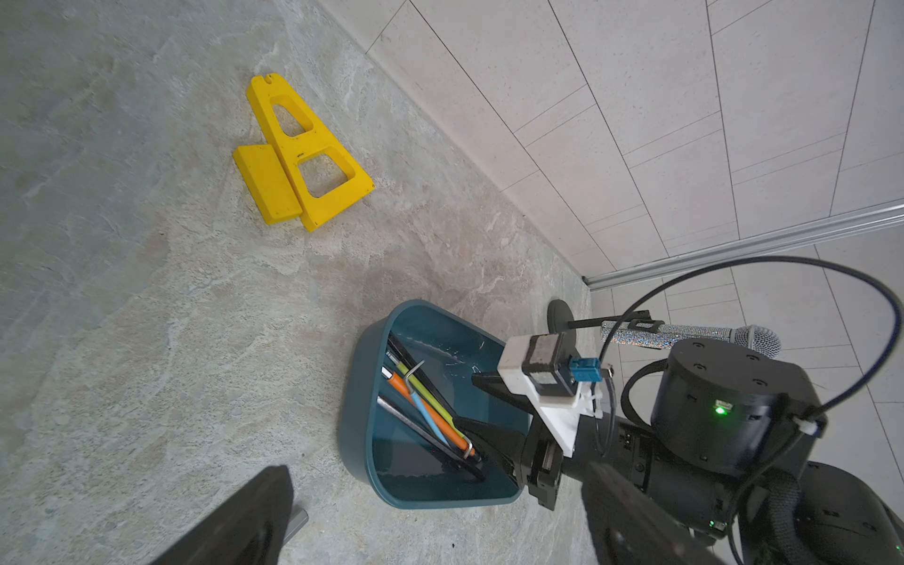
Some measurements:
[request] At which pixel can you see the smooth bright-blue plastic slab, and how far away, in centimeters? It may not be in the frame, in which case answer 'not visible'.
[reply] not visible
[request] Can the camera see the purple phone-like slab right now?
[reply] Nope.
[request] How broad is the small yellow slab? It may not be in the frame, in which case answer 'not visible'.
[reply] 3.1cm.
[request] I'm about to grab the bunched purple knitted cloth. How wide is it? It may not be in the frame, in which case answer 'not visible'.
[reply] not visible
